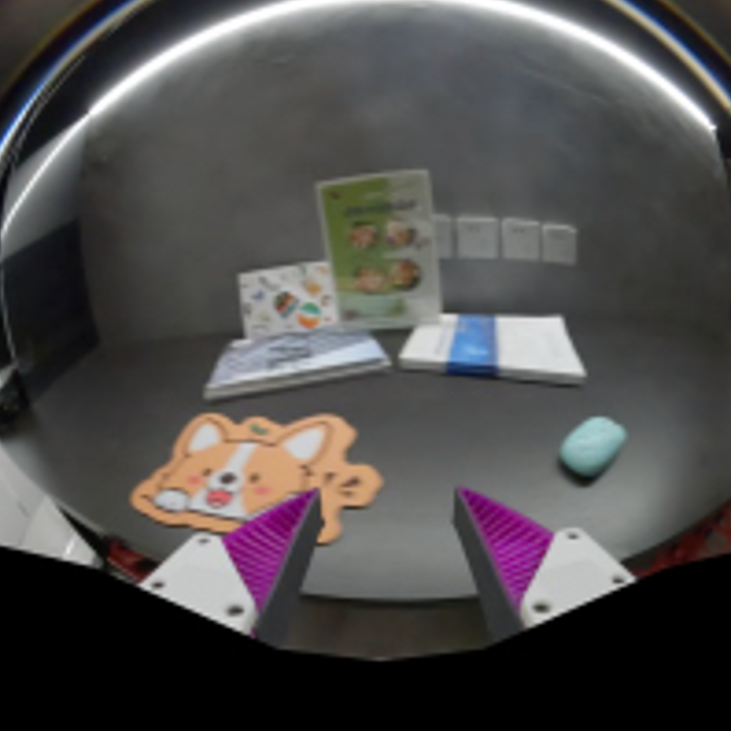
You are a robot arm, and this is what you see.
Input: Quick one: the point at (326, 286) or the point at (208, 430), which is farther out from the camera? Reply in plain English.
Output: The point at (326, 286), I'd say.
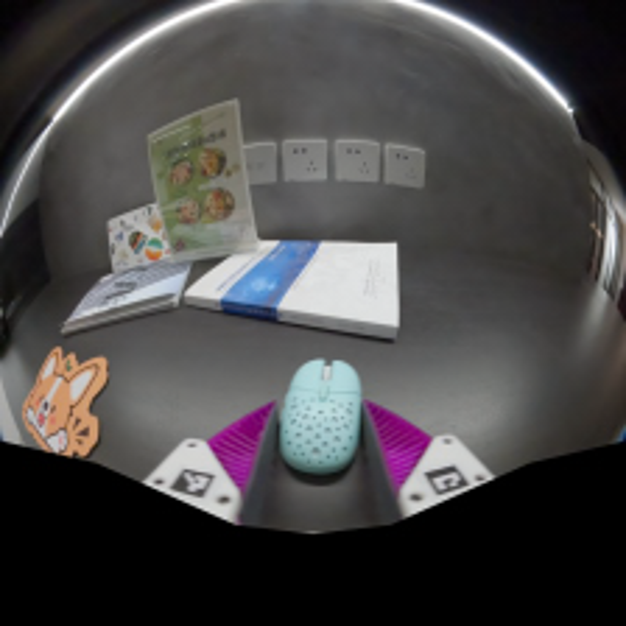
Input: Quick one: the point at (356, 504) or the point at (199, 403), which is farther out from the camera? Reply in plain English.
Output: The point at (199, 403), I'd say.
